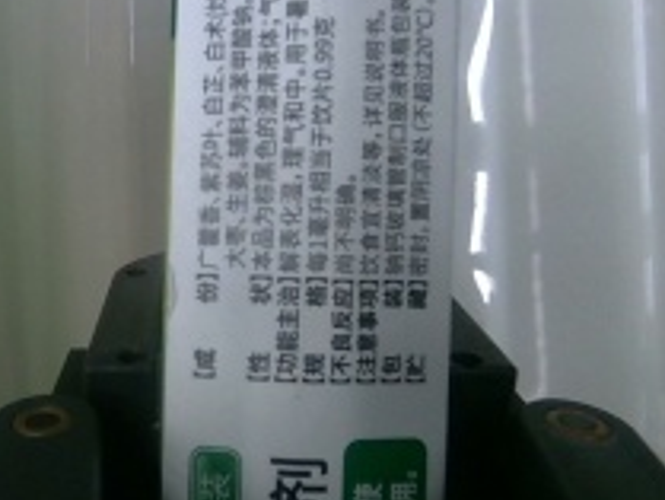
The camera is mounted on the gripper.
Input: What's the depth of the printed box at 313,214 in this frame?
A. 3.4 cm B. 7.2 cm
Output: B
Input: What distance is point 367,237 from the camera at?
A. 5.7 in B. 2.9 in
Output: B
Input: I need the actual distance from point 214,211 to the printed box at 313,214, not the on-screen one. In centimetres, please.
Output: 1.0 cm
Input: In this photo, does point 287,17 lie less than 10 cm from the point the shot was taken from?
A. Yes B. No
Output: A
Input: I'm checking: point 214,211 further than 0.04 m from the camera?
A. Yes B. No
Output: A
